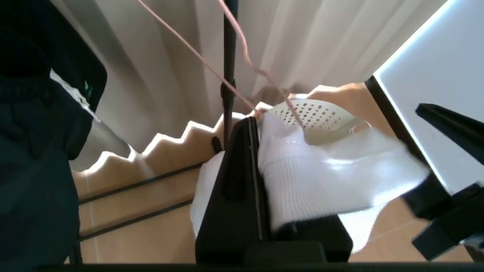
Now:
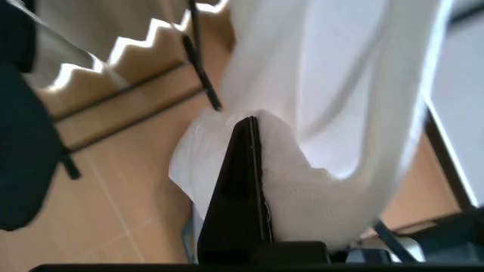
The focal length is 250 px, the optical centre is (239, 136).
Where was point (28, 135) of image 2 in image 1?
[51, 219]
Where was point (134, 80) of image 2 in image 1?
[161, 172]
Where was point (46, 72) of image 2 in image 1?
[86, 157]
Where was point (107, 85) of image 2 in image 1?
[134, 174]
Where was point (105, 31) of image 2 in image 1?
[149, 128]
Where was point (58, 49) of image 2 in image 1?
[104, 139]
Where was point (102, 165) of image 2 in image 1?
[107, 257]
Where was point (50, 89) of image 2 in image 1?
[83, 172]
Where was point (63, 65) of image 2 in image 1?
[103, 152]
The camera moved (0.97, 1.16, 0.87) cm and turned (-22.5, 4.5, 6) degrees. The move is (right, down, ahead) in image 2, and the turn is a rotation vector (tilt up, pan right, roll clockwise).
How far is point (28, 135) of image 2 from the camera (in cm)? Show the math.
Match in image 1: (51, 219)
Lens distortion: small
Without the rotation = (51, 219) rotated by (22.5, -4.5, -6) degrees = (37, 140)
Shift in x = 37 - 28 = 9 px, too small to triangulate
Depth by eye ≈ 45.4 cm
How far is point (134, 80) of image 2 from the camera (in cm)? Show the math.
Match in image 1: (161, 172)
Lens distortion: small
Without the rotation = (161, 172) rotated by (22.5, -4.5, -6) degrees = (136, 82)
Shift in x = 136 - 134 = 2 px, too small to triangulate
Depth by eye ≈ 122.0 cm
